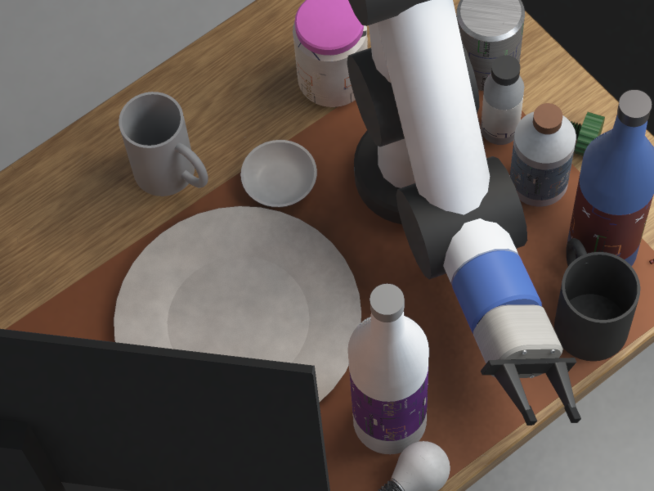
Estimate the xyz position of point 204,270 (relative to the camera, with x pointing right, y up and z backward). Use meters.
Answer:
(-0.132, -0.027, -1.868)

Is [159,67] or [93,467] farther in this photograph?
[159,67]

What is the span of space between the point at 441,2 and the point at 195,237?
1.426 feet

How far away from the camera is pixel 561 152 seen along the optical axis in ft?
5.904

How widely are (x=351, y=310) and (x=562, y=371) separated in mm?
262

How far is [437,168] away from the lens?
1.690m

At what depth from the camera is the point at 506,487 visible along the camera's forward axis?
2497mm

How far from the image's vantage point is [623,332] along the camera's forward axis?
176.3 centimetres

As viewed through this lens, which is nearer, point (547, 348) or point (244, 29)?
point (547, 348)

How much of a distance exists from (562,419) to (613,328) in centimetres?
82.4

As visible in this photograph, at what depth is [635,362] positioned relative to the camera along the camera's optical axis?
2.574 metres

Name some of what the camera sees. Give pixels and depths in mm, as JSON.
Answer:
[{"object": "mug", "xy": [166, 158], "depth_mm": 1845}]

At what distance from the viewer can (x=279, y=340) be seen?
1828 millimetres

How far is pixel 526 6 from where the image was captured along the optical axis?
2460 millimetres

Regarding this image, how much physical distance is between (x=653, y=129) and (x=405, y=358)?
89.9cm

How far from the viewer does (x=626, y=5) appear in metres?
2.214

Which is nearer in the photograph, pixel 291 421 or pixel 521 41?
pixel 291 421

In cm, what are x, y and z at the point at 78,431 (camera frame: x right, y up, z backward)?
(-21.7, -16.3, -151.0)
